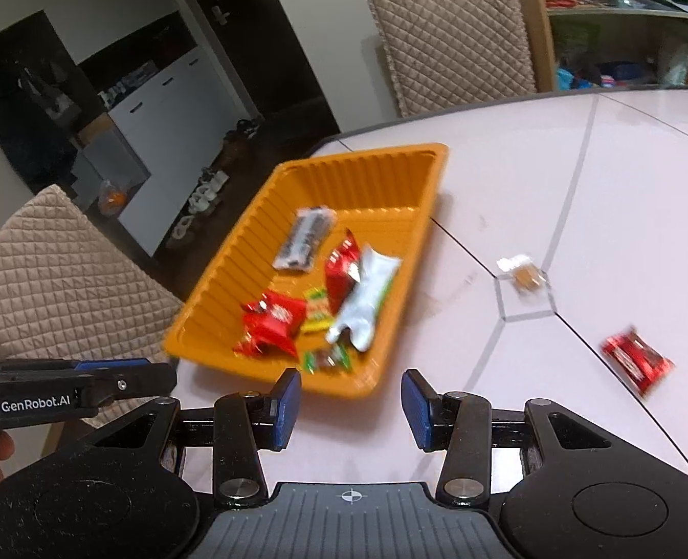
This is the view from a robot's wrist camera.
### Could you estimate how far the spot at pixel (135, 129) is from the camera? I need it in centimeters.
193.3 centimeters

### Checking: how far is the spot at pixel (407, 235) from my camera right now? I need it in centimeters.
39.8 centimeters

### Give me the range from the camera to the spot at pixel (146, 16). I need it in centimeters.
196.3 centimeters

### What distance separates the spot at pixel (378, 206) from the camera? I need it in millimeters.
441 millimeters

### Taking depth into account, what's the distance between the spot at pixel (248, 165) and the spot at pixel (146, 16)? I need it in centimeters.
142.7 centimeters

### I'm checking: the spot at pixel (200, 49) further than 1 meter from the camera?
yep

